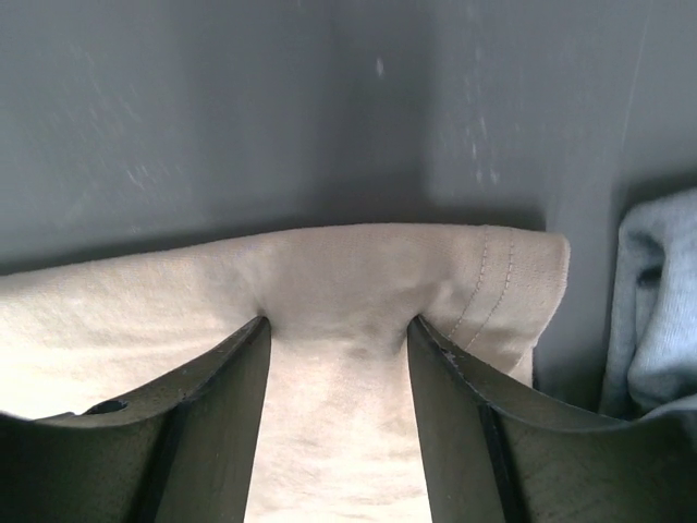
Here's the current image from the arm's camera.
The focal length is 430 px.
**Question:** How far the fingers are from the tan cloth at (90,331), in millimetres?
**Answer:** 82 millimetres

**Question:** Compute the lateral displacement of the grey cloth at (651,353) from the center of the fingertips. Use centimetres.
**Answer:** 9.9 centimetres to the right

